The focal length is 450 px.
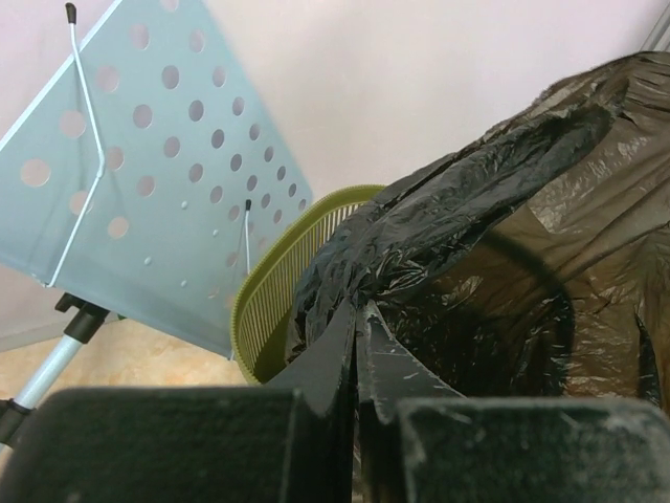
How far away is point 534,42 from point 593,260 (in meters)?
0.49

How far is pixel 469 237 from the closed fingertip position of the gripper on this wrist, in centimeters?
5.9

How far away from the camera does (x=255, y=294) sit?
0.37m

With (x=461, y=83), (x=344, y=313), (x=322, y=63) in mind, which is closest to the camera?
(x=344, y=313)

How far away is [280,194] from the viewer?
607mm

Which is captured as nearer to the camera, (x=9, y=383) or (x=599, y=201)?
(x=599, y=201)

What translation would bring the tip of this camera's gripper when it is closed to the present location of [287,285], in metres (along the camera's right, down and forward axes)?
(-0.051, 0.012, 0.274)

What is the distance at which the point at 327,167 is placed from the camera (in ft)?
2.16

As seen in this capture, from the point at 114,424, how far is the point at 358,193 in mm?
415

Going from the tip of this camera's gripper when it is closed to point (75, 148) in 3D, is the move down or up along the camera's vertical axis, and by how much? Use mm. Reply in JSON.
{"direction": "up", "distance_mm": 95}

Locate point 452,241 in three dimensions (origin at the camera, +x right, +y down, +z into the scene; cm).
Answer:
(4.5, -0.4, 17.2)

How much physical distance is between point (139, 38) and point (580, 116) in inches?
12.63

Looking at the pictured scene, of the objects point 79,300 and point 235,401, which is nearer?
point 235,401

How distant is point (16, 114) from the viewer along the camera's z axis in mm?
437

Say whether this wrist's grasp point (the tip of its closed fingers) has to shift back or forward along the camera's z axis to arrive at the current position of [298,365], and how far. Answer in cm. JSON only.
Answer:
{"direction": "back", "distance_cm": 5.6}

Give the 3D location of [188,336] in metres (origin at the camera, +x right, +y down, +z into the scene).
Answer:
(-0.166, 0.098, 0.525)

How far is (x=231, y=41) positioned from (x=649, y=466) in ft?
1.67

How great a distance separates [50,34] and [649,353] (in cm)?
52.8

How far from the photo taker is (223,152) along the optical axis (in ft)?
1.58

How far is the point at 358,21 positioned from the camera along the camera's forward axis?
506mm

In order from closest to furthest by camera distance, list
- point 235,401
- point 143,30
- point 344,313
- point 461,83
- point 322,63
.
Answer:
point 235,401
point 344,313
point 143,30
point 322,63
point 461,83

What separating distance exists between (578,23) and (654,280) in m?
0.52

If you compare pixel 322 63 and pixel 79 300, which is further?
pixel 322 63

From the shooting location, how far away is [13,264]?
11.73 inches

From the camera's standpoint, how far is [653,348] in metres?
0.28

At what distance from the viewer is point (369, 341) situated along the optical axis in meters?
0.11

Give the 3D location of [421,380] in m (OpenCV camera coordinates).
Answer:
(0.016, 0.024, 0.083)
